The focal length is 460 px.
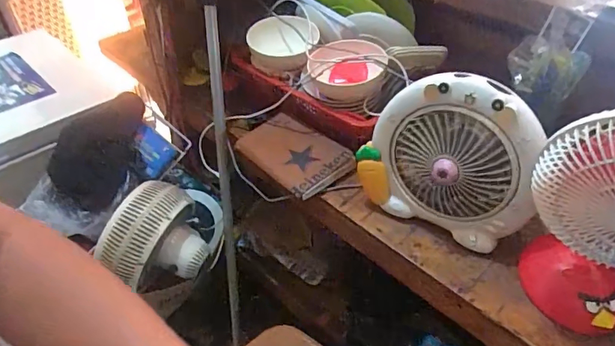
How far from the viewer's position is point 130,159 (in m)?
0.996

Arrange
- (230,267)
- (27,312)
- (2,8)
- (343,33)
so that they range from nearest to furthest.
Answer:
(27,312)
(343,33)
(230,267)
(2,8)

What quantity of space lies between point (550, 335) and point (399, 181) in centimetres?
29.9

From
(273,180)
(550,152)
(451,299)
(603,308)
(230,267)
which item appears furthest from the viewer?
(230,267)

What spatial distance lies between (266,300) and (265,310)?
3.2 cm

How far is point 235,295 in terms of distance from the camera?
1235mm

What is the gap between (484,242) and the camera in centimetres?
70.5

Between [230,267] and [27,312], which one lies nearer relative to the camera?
[27,312]

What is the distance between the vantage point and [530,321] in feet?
2.102

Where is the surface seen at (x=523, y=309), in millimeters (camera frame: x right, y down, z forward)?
(306, 194, 653)

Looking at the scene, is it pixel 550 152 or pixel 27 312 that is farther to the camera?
pixel 550 152

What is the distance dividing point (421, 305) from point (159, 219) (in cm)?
61.4

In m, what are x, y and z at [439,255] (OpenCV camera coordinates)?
(0.207, 0.129, 0.719)

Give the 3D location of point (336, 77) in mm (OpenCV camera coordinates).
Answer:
(54, -182, 880)

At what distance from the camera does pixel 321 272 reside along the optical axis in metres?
1.120

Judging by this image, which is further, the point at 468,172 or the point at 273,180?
the point at 273,180

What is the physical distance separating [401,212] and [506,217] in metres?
0.162

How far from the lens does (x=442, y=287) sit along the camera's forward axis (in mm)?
698

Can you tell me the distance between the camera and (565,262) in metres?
0.668

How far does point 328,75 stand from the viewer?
2.869 feet

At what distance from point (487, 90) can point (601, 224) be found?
209 mm

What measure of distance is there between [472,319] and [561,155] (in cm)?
29.9

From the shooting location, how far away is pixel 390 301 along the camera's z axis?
3.558 ft
